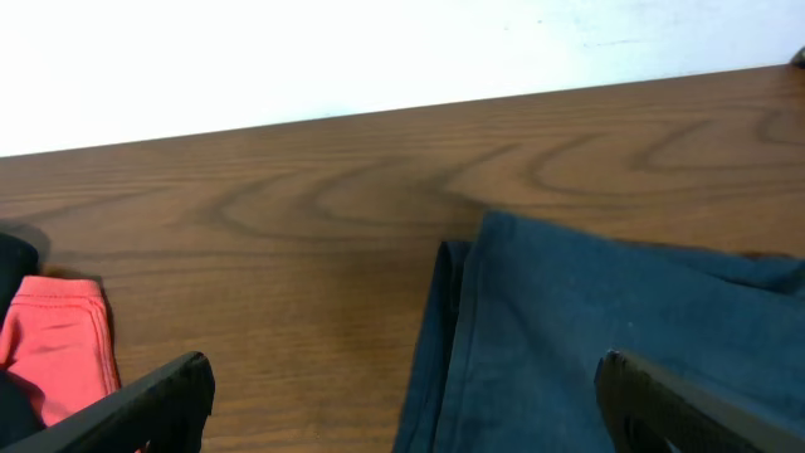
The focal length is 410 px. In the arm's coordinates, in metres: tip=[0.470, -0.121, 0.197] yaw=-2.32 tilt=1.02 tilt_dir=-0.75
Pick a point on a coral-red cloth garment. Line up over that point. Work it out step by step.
Coral-red cloth garment: pixel (57, 359)
Going straight down, the gripper lands at: (401, 443)
Error right in the image ~ -0.244 m
Error up in the image ~ 0.048 m
Image right, in the arm's axes = (cos(yaw), sin(yaw)) = (cos(-2.32), sin(-2.32)) = (-0.681, -0.732)
Image up, in the arm's axes = (-sin(yaw), cos(yaw)) = (0.732, -0.681)
Move = error right * image right + error up * image up = -0.244 * (-0.681, -0.732) + 0.048 * (0.732, -0.681) = (0.201, 0.146) m
Target = tip + move = (0.470, -0.121) + (0.201, 0.146) = (0.671, 0.025) m
Distance to move = sqrt(0.201**2 + 0.146**2) = 0.248 m
Lined up before moving (within 0.02 m)? 0.248 >= 0.02, so no
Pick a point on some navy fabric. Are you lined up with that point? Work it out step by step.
Navy fabric: pixel (551, 295)
Going straight down, the gripper lands at: (401, 443)
Error right in the image ~ 0.115 m
Error up in the image ~ 0.103 m
Image right, in the arm's axes = (cos(yaw), sin(yaw)) = (cos(-2.32), sin(-2.32)) = (-0.681, -0.732)
Image up, in the arm's axes = (-sin(yaw), cos(yaw)) = (0.732, -0.681)
Move = error right * image right + error up * image up = 0.115 * (-0.681, -0.732) + 0.103 * (0.732, -0.681) = (-0.003, -0.154) m
Target = tip + move = (0.470, -0.121) + (-0.003, -0.154) = (0.467, -0.275) m
Distance to move = sqrt((-0.003)**2 + (-0.154)**2) = 0.154 m
Lined up (within 0.02 m)? 0.154 >= 0.02, so no
